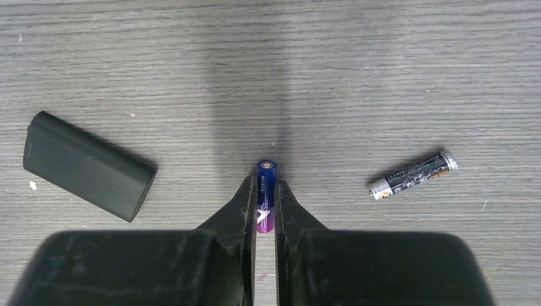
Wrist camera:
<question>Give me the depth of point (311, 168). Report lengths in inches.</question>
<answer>Roughly 6 in from the viewpoint.</answer>
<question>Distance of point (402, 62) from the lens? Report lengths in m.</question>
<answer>Around 0.12 m.</answer>
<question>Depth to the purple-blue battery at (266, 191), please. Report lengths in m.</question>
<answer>I'd say 0.14 m.</answer>
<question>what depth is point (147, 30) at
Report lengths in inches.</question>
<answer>It's 5 in away.</answer>
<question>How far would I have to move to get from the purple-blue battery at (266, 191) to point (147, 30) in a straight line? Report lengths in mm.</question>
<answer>It comes to 89 mm.</answer>
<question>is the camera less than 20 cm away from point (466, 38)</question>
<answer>yes</answer>
